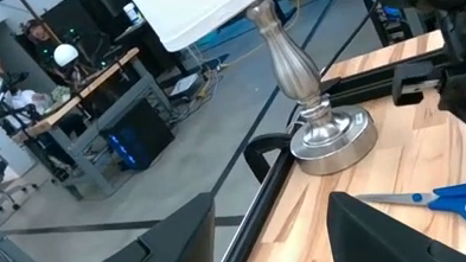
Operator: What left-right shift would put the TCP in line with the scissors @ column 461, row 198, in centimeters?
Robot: 21.3 right
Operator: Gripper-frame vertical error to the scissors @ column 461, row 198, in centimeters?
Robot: 12.5 down
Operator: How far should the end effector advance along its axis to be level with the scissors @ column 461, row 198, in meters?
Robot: 0.246
